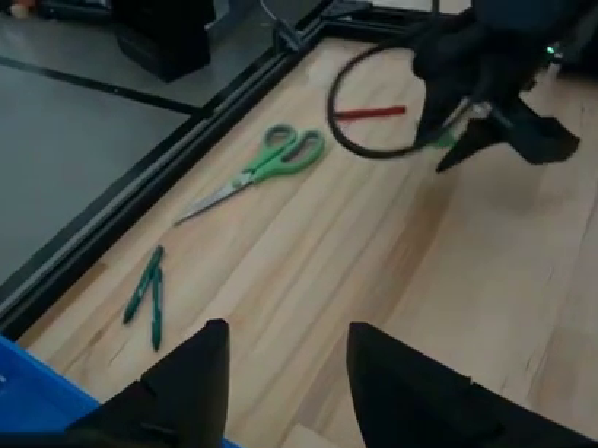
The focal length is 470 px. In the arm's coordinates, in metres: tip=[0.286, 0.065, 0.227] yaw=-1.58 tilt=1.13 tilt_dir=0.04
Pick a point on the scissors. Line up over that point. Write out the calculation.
Scissors: pixel (290, 148)
Where the gripper would land: below the picture
Gap right in the picture ≈ 0.010 m
Gap up in the picture ≈ 0.398 m
Picture right, in the arm's axes = (cos(yaw), sin(yaw)) = (cos(-1.58), sin(-1.58)) = (-0.009, -1.000)
Picture up, in the arm's axes = (-sin(yaw), cos(yaw)) = (1.000, -0.009)
Move = gap right × picture right + gap up × picture up = 0.010 × (-0.009, -1.000) + 0.398 × (1.000, -0.009) = (0.398, -0.014) m
Goal = tip + move = (0.286, 0.065) + (0.398, -0.014) = (0.684, 0.051) m
Distance to move = √(0.398² + (-0.014)²) = 0.398 m
Lined up already (within 0.02 m)? 0.398 ≥ 0.02, so no
